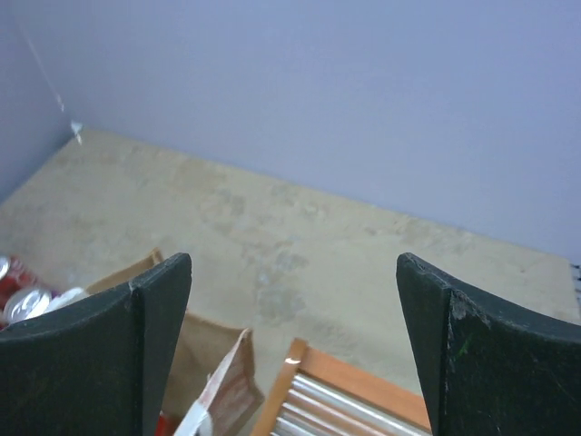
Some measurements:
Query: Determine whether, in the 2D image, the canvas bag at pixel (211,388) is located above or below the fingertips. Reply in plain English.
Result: The canvas bag at pixel (211,388) appears below the fingertips in the 2D image.
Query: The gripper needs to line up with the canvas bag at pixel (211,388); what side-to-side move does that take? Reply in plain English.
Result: 2.8 in left or so.
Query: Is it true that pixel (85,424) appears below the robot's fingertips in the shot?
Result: Yes.
